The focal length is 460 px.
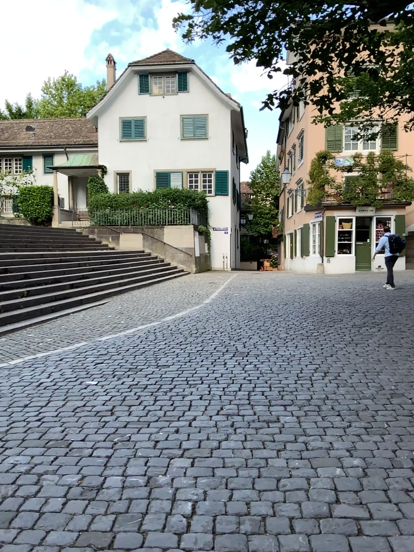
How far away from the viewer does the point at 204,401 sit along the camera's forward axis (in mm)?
4113

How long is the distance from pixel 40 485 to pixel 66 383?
200 cm

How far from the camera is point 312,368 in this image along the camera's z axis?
4.92m

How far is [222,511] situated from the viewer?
243cm

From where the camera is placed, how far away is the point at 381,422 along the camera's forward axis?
11.5ft

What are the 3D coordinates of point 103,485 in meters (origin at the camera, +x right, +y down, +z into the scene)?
(-0.62, 1.25, 2.72)

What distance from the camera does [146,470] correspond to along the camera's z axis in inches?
114

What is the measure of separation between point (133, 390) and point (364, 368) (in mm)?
2397

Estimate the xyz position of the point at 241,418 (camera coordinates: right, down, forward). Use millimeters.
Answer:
(272, 1163, 3701)

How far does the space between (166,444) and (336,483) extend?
1193 mm

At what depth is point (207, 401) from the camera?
4109 mm

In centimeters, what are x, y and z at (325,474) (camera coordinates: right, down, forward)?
(71, 121, 278)

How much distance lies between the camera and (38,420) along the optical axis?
147 inches

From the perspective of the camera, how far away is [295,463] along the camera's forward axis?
115 inches

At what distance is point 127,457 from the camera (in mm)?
3068
